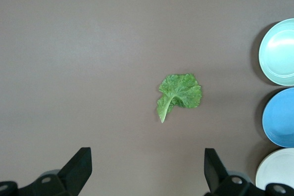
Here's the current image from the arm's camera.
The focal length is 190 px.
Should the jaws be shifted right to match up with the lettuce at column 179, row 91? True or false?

true

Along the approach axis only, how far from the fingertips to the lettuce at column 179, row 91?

16.9 in

